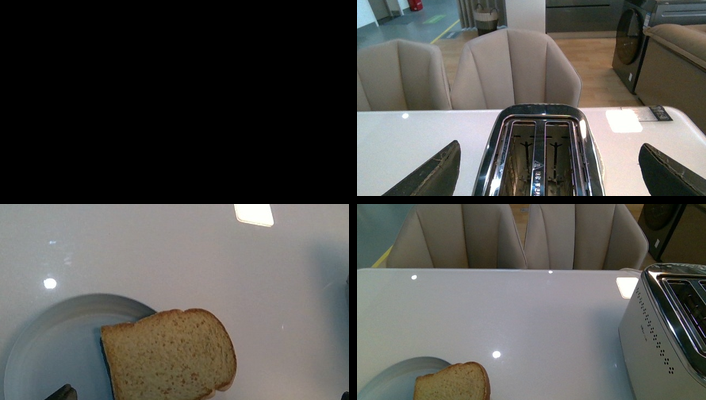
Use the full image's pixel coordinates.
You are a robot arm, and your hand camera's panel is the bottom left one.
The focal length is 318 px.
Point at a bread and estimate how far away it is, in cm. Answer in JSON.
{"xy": [167, 363], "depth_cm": 34.6}
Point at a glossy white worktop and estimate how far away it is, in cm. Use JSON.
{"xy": [162, 225], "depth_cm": 48.8}
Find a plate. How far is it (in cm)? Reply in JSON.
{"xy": [50, 363], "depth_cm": 33.8}
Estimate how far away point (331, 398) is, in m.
0.432
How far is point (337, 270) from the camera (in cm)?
55.4
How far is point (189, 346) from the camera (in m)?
0.355
